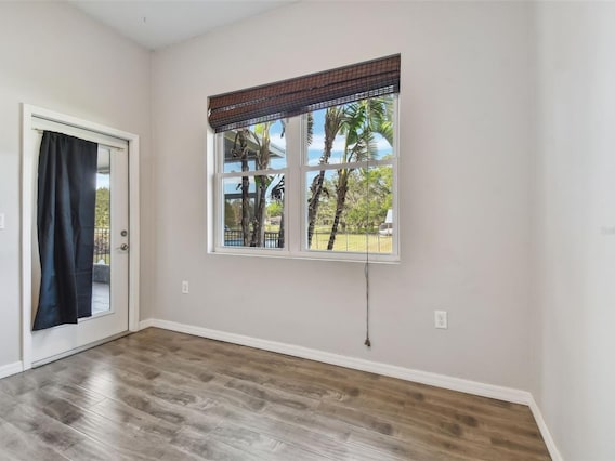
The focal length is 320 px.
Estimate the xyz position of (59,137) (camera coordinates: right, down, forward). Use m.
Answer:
(-2.05, -0.76, 2.54)

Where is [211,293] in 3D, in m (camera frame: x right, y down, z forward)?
(-0.93, 0.61, 3.07)

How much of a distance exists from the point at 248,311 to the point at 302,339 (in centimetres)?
57

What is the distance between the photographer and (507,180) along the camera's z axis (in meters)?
2.07

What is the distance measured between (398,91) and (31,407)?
314 cm

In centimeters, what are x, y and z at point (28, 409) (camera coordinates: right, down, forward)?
(-165, 106, 182)

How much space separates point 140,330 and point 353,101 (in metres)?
3.00

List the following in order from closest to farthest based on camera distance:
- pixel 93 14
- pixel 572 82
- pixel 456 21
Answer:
pixel 572 82 → pixel 456 21 → pixel 93 14

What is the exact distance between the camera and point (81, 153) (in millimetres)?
2715

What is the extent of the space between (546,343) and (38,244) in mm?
3514

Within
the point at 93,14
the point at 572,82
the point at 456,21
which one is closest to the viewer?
the point at 572,82

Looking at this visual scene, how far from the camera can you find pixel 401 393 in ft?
6.97

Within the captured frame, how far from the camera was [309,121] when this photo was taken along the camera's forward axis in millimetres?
2810

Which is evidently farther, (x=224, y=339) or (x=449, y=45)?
(x=224, y=339)

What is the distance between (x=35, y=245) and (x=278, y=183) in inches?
79.3

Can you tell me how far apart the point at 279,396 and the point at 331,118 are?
7.13 feet

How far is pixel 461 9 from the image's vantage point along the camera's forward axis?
2.17 m

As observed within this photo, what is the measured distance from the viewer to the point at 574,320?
4.65 ft

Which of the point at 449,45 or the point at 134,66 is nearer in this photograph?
the point at 449,45

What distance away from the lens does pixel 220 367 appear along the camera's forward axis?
245 centimetres

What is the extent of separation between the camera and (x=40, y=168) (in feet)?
7.95

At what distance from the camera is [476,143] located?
2137 millimetres

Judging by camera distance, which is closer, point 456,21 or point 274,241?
point 456,21
